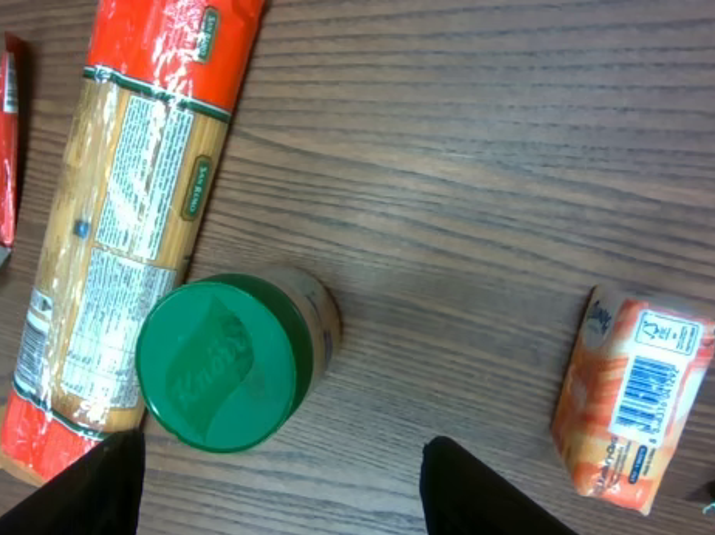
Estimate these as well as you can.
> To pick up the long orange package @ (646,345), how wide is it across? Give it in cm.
4.6 cm
